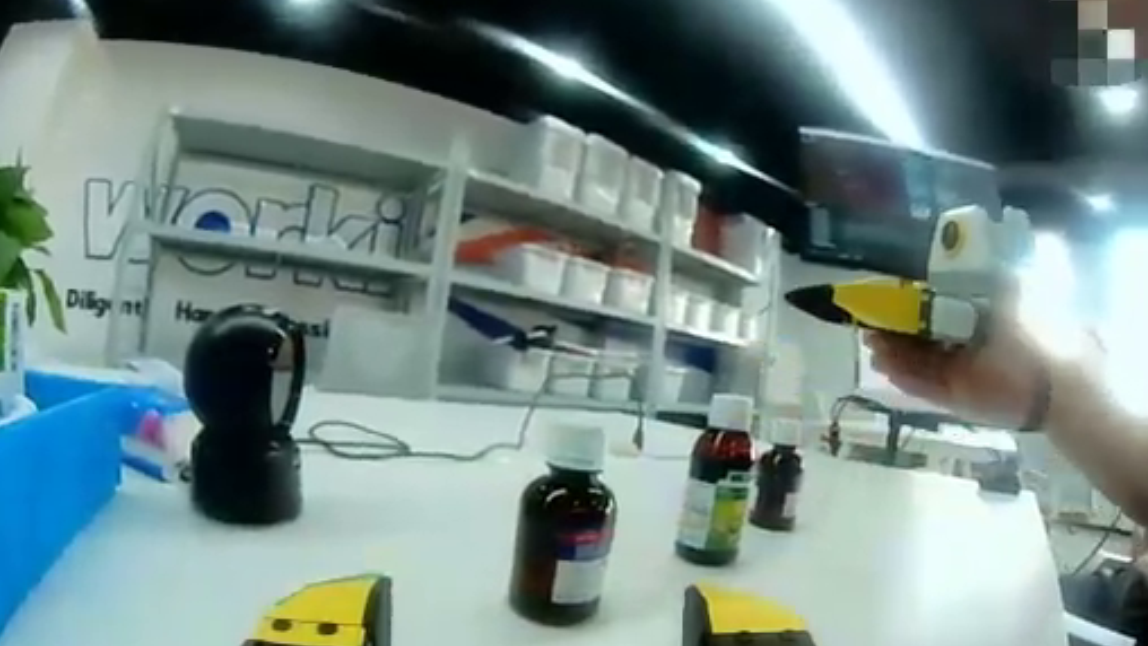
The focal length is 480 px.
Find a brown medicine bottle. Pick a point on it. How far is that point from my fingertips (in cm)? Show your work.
Where the fingertips would meet: at (509, 579), depth ≈ 12.4 cm
Brown medicine bottle: at (568, 509), depth ≈ 23.1 cm
Forward = object depth − fingertip depth = 23.1 − 12.4 = 10.7 cm
Right of the fingertips ≈ 2.7 cm
Down from the fingertips ≈ 0.6 cm
Straight-line distance = √(forward² + right² + down²) = √(10.7² + 2.7² + 0.6²) = 11.1 cm
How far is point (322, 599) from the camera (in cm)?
9.7
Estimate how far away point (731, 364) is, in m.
2.46
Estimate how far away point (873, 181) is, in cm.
99.3
